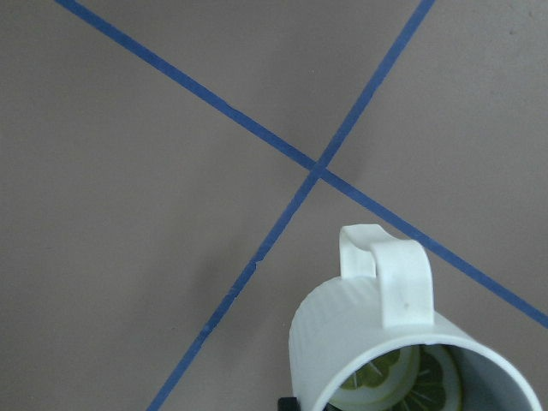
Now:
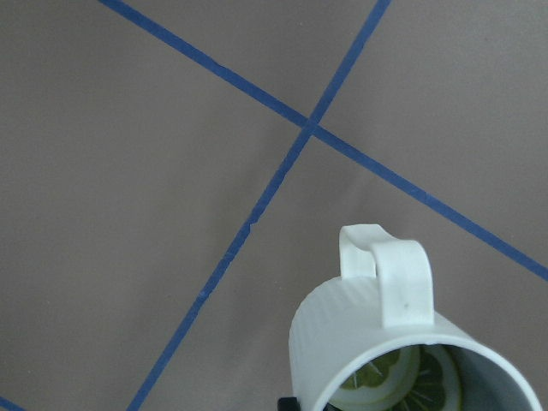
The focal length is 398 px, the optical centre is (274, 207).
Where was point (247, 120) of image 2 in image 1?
[257, 161]
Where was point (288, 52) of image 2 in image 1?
[299, 98]
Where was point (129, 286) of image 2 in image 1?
[134, 318]
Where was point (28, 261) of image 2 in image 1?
[36, 290]
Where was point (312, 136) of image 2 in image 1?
[319, 179]
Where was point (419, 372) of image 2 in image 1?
moved
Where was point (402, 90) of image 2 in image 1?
[408, 138]
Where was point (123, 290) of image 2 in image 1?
[128, 322]
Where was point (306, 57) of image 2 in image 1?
[317, 104]
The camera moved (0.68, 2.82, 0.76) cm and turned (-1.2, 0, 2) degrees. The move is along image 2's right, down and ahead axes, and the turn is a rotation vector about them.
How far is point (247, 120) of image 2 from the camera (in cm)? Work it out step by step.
Same point in image 1: (257, 161)
Lens distortion: small
With the camera's turn undone = (257, 161) rotated by (1.2, 0, -2) degrees = (255, 153)
Disparity in y = 153 - 120 = 33 px
Pixels from centre = 153 - 207 = -54 px
Depth = (focal length × move down - pixels from centre × move ahead) / disparity = (398 × 2.82 - (-54) × 0.76) / 33 = (1122.36 - (-41.04)) / 33 = 1163.4 / 33 = 35.3 cm
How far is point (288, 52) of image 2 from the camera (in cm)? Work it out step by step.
Same point in image 1: (299, 98)
Lens distortion: small
With the camera's turn undone = (299, 98) rotated by (1.2, 0, -2) degrees = (295, 88)
Disparity in y = 88 - 52 = 36 px
Pixels from centre = 88 - 207 = -119 px
Depth = (focal length × move down - pixels from centre × move ahead) / disparity = (398 × 2.82 - (-119) × 0.76) / 36 = (1122.36 - (-90.44)) / 36 = 1212.8 / 36 = 33.7 cm
